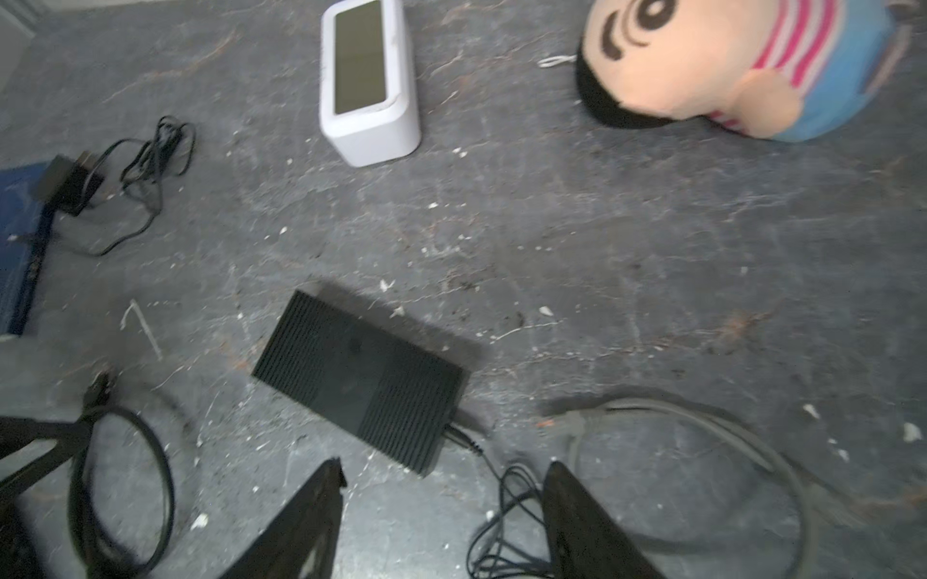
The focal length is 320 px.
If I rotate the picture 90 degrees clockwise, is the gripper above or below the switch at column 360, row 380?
Below
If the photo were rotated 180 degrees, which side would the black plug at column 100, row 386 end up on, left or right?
Right
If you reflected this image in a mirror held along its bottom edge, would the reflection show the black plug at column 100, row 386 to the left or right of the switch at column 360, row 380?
Left
